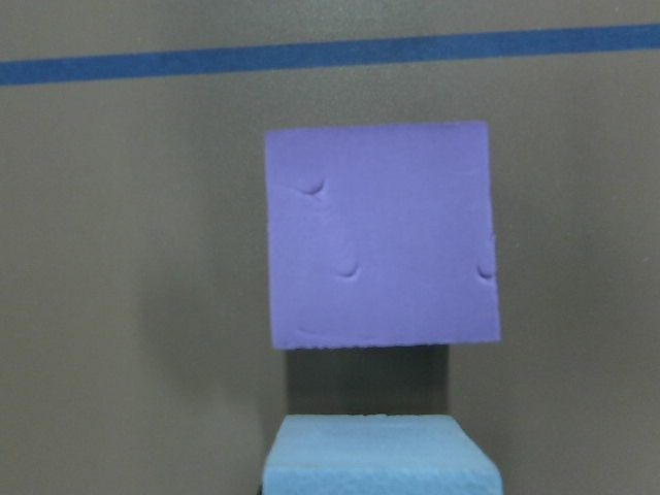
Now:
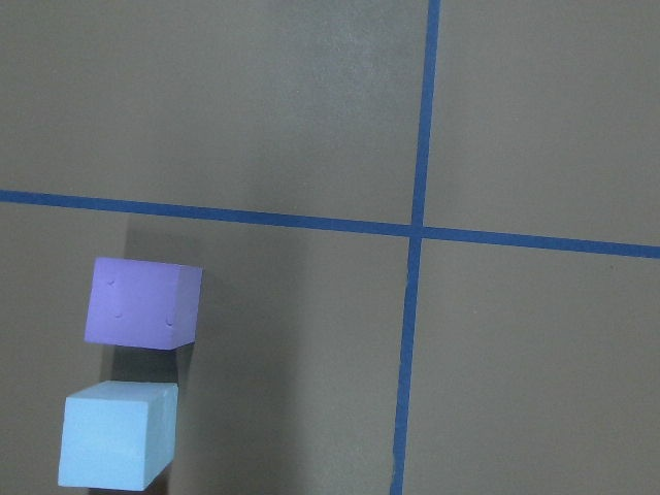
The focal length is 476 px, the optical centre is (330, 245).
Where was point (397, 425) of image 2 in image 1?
out of view
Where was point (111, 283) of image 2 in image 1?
[317, 190]
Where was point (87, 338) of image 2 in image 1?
[277, 341]
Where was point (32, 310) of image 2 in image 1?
[103, 298]
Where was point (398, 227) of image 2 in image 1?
out of view
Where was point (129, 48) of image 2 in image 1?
out of view
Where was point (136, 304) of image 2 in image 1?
[391, 237]
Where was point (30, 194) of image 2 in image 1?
[58, 62]
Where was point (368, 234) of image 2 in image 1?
out of view
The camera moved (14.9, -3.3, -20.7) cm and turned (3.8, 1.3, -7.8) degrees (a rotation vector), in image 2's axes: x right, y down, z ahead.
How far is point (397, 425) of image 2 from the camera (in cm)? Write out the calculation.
Same point in image 1: out of view, so can't triangulate
Estimated depth ≈ 38.7 cm
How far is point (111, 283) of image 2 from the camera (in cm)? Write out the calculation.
Same point in image 1: (317, 190)
Lens distortion: small
Corrected for the turn = (317, 190) rotated by (-3.8, -1.3, 7.8) degrees = (312, 220)
Disparity in x = 312 - 111 = 201 px
Pixels from centre = 312 - 330 = -18 px
Depth = (focal length × move right - pixels from centre × move ahead) / disparity = (476 × 14.9 - (-18) × (-20.7)) / 201 = (7092.4 - 372.6) / 201 = 6719.8 / 201 = 33.4 cm
